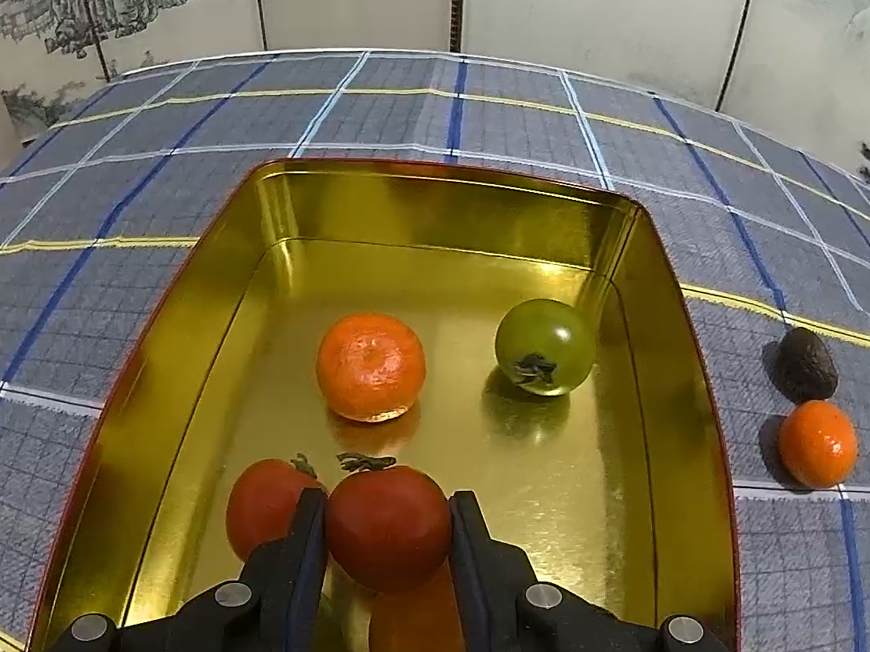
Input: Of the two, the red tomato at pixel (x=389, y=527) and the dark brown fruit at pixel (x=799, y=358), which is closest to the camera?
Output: It looks like the red tomato is nearer.
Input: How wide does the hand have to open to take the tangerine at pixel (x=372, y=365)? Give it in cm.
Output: About 3.7 cm, judging by the image.
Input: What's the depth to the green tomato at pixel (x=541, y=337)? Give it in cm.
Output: Around 15.7 cm.
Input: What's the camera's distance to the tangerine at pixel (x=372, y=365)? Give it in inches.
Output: I'd estimate 6.1 in.
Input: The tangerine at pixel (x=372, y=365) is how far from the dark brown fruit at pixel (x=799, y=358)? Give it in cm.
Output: Around 20.0 cm.
